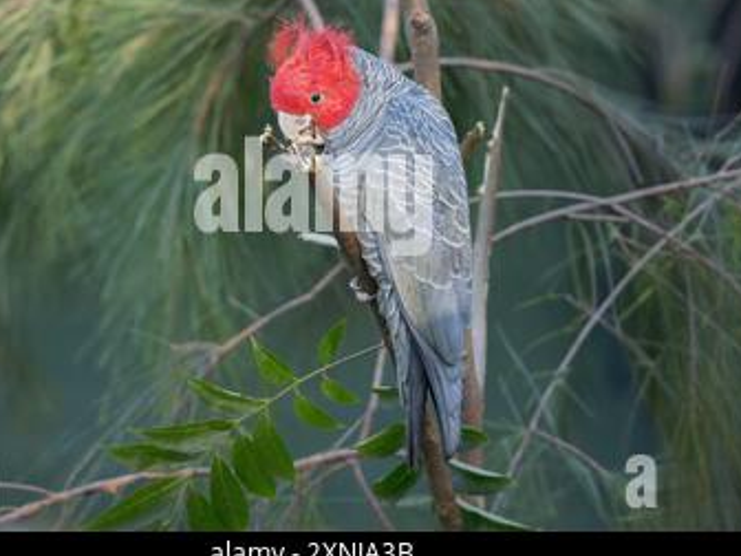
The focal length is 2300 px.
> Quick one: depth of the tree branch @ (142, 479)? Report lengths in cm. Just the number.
192
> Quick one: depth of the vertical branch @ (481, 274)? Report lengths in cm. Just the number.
176
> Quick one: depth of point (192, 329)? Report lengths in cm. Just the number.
212
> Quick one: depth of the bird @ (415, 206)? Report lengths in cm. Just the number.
164
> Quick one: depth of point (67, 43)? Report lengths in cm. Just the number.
219
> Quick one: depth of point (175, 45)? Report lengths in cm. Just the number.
216
